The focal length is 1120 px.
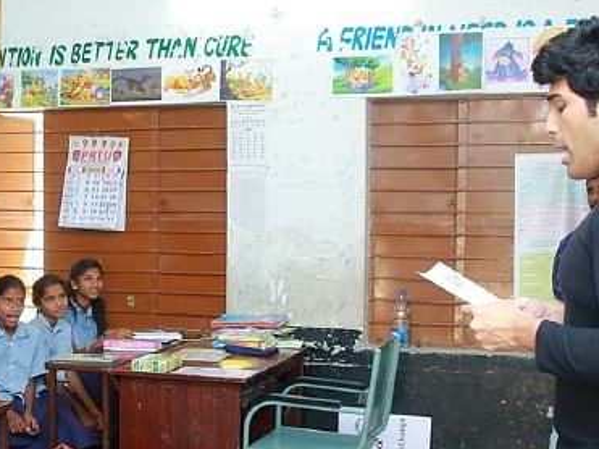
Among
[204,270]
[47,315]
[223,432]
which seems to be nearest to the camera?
[223,432]

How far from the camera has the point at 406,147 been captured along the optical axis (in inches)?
237

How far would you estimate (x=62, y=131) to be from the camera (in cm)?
656

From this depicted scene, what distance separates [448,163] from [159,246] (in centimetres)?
168

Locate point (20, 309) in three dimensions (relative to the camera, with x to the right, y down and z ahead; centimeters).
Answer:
(-128, 39, 503)

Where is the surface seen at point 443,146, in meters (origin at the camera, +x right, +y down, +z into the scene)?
(0.73, -0.40, 5.96)

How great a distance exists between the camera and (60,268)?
260 inches

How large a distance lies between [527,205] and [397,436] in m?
1.34

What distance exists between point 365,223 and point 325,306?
49cm

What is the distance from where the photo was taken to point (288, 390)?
5124 mm

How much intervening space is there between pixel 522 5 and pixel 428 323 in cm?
168

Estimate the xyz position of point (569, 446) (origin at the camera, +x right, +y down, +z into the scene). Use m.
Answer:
(0.46, 0.38, 2.01)

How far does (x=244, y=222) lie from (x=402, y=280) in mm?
910

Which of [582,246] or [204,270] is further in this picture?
[204,270]

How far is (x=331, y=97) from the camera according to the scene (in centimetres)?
605

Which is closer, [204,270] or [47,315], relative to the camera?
[47,315]

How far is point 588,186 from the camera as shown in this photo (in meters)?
5.20

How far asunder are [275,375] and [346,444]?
69 cm

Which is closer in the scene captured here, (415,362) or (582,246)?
(582,246)

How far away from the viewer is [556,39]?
202 cm

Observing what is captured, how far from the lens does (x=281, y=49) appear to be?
20.1ft

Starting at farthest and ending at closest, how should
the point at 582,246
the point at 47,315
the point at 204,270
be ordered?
the point at 204,270 → the point at 47,315 → the point at 582,246

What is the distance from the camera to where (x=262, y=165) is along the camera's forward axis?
6.16 meters
